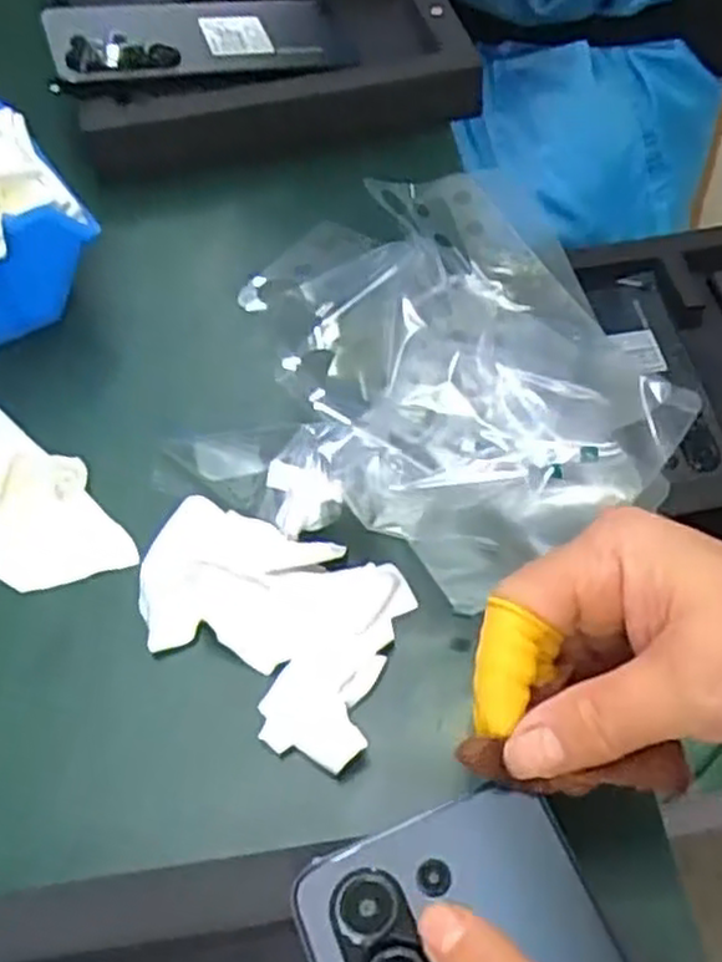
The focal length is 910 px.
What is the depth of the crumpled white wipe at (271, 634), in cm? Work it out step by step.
Edges: (139, 574), (386, 664)
Actual size ≈ 9.6 cm
Apparent size = √((386 − 139)² + (664 − 574)²) = 263 px
Distance from the camera = focal length × actual size ÷ apparent size = 910 × 9.6 ÷ 263 = 33.2 cm
